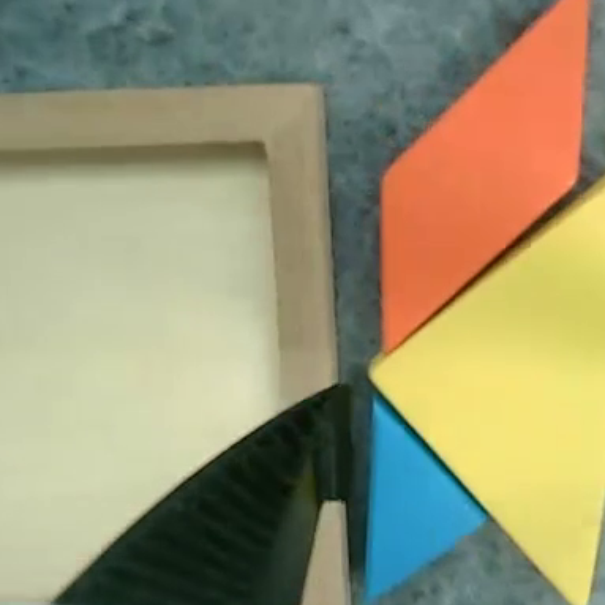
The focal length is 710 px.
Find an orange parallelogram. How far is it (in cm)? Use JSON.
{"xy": [482, 195], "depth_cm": 12.8}
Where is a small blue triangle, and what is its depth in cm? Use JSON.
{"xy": [408, 503], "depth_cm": 14.3}
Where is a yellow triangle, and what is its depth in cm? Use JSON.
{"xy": [537, 386], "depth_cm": 13.6}
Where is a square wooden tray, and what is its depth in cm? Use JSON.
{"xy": [300, 240], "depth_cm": 13.4}
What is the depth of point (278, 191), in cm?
13.2
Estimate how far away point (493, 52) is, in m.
0.131
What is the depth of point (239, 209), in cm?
13.9
